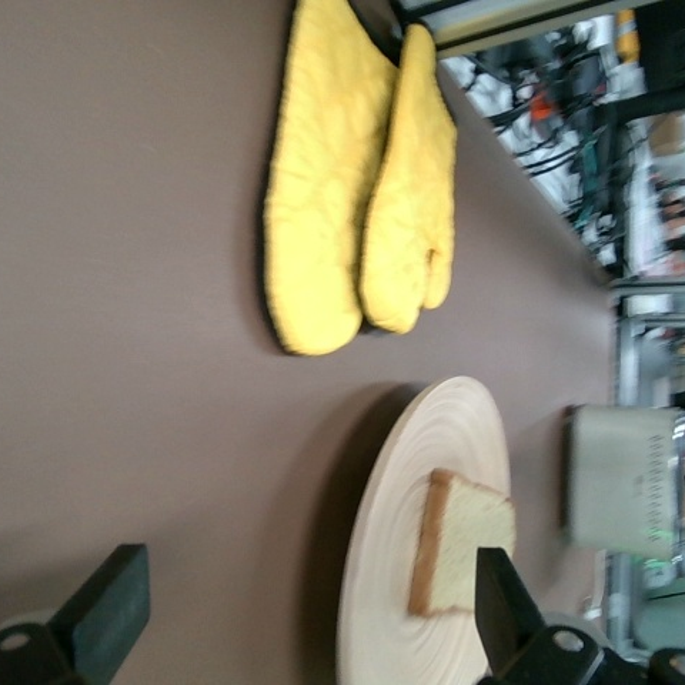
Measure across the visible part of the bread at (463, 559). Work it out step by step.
True size: about 10.2 cm
Opposite edges: (455, 609), (476, 484)
Size in the image = sqrt((476 - 455)^2 + (609 - 484)^2) = 127 px
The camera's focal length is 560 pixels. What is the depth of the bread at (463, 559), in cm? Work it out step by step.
Distance from the camera = focal length * true size / size in the image = 560 * 10.2 / 127 = 45.0 cm
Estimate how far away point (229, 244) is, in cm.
28.7
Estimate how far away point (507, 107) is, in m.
0.655
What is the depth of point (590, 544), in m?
0.929
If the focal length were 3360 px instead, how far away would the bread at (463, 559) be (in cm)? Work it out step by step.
Distance from the camera = focal length * true size / size in the image = 3360 * 10.2 / 127 = 269.9 cm
